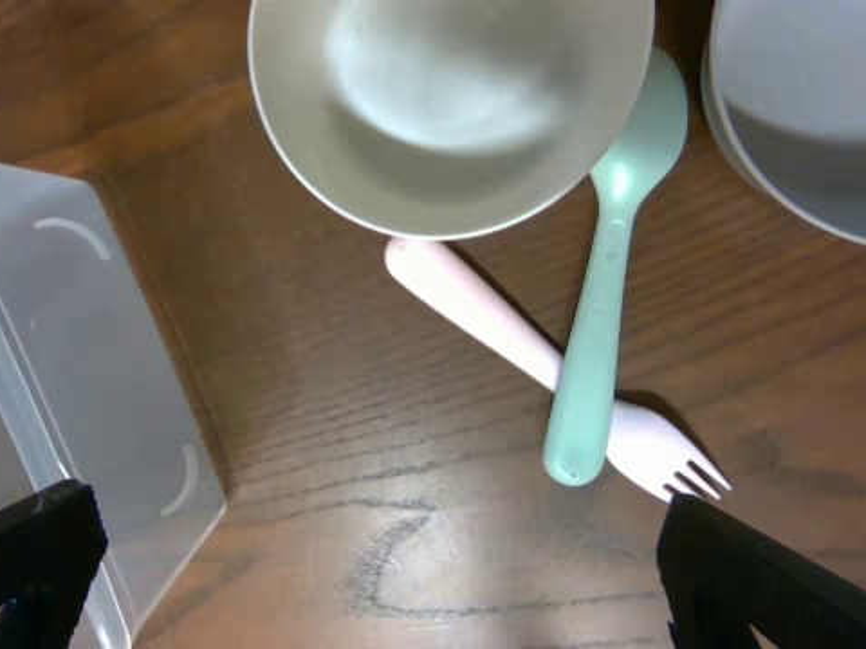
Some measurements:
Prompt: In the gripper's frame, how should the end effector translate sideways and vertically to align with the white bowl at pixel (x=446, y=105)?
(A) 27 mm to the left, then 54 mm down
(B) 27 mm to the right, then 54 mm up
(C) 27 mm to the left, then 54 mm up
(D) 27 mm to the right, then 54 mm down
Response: (B) 27 mm to the right, then 54 mm up

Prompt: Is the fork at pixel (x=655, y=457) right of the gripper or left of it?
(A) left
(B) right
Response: (B) right

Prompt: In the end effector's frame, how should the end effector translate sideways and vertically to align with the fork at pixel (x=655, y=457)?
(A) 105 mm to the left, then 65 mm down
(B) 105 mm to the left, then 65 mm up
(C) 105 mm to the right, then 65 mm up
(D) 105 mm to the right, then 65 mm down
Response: (D) 105 mm to the right, then 65 mm down

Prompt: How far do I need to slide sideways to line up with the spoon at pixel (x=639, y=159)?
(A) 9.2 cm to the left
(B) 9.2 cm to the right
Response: (B) 9.2 cm to the right

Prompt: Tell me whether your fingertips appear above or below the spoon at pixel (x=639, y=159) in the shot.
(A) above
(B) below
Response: (B) below

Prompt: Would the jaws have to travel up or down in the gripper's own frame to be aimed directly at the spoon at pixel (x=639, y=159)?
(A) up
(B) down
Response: (A) up

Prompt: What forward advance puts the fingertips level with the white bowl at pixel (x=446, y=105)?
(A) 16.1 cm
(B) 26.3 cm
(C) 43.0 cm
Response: (A) 16.1 cm

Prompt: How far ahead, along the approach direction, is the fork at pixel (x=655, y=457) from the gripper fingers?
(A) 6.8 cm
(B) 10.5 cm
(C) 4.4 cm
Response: (B) 10.5 cm

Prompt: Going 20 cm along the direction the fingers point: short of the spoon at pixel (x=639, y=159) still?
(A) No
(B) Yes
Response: (A) No

